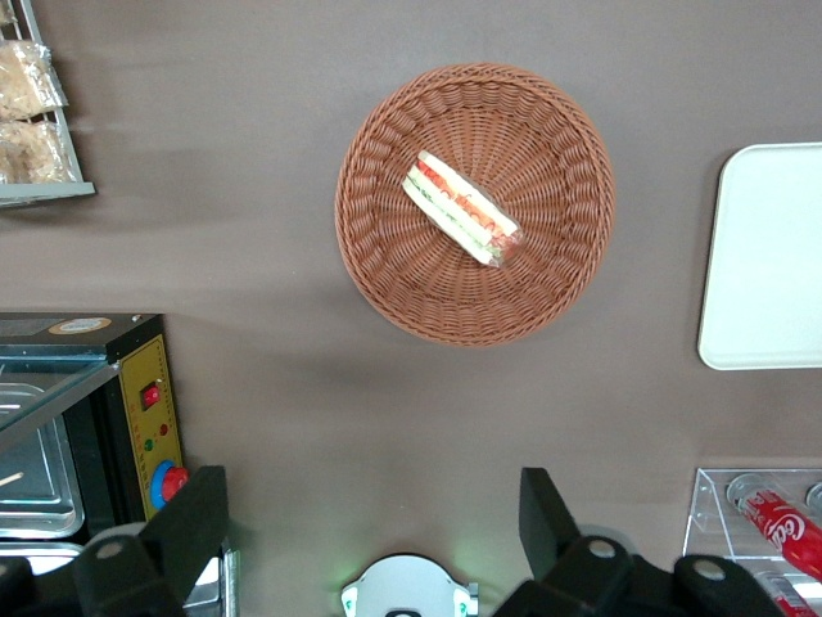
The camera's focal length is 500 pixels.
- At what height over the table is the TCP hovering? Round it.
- 0.45 metres
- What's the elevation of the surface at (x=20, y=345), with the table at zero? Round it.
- 0.12 metres
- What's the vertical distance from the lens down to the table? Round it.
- 0.59 metres
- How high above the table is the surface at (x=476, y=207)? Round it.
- 0.10 metres
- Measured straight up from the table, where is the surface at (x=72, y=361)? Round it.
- 0.13 metres
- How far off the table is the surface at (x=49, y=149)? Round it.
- 0.04 metres
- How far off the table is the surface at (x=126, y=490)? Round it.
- 0.13 metres
